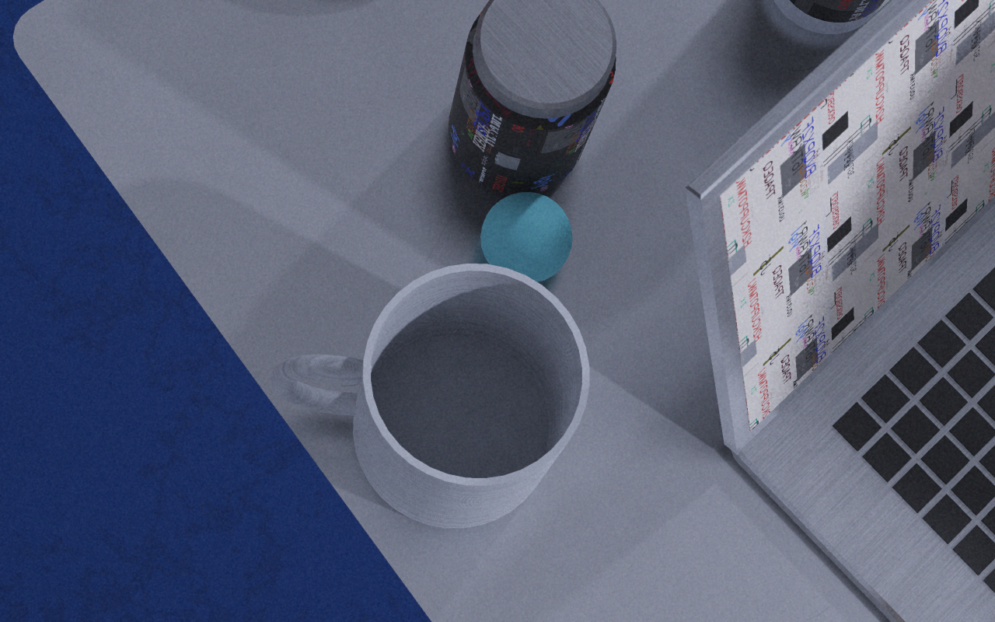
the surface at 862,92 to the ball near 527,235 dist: 18.3 cm.
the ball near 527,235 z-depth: 92.5 cm.
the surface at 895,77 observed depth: 81.5 cm.
